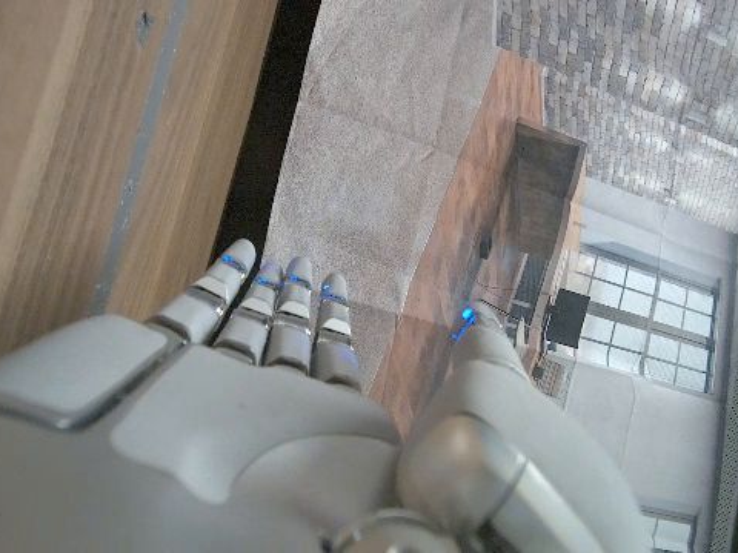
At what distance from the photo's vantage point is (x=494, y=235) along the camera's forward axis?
0.507 m

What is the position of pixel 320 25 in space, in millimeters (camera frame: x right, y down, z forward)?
(-66, -308, 457)

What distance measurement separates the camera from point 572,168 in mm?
539

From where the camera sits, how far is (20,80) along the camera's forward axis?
0.122m

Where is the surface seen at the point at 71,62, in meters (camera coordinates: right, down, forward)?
(-0.129, -0.086, 0.143)

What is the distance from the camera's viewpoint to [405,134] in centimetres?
48.0

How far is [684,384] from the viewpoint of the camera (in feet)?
1.887

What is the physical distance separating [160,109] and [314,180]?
233mm

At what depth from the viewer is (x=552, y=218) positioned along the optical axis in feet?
1.735

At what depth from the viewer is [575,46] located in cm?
54.6

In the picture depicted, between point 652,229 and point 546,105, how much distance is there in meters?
0.253

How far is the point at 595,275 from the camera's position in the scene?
1.783 ft

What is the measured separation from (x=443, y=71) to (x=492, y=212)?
0.649 feet

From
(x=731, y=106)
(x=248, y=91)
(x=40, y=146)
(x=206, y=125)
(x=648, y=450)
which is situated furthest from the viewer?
(x=731, y=106)

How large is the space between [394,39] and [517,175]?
0.821 feet

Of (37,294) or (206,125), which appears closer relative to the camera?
(37,294)

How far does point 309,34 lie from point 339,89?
9.0 cm

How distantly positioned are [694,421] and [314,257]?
660mm

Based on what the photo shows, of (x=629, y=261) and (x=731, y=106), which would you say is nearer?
(x=629, y=261)

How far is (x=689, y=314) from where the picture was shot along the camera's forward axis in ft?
1.907

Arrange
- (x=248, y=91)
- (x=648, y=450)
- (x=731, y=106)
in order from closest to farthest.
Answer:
(x=248, y=91)
(x=648, y=450)
(x=731, y=106)

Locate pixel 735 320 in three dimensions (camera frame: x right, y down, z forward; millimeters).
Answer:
(610, 69, 601)

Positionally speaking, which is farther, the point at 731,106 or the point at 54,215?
the point at 731,106
